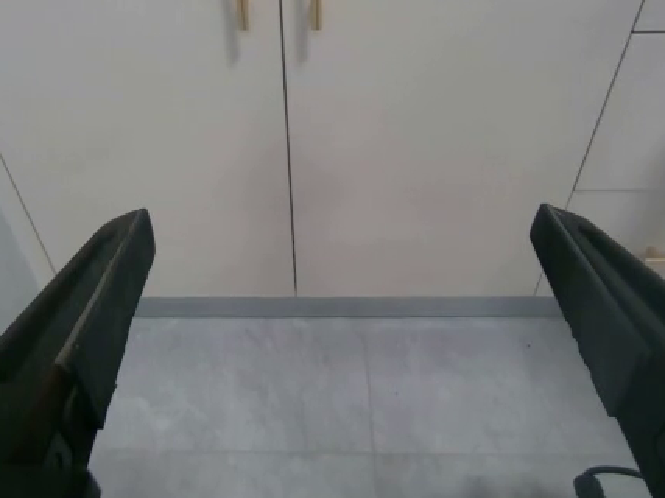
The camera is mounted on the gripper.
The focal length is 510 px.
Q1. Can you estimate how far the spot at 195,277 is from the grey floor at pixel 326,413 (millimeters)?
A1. About 328 mm.

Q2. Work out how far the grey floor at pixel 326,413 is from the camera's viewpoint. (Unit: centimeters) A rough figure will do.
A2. About 87 cm.

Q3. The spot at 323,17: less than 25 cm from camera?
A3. No.

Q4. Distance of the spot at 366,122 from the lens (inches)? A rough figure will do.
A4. About 27 in.

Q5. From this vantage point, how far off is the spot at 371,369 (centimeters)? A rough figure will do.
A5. About 94 cm.

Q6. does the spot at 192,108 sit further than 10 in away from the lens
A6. Yes.

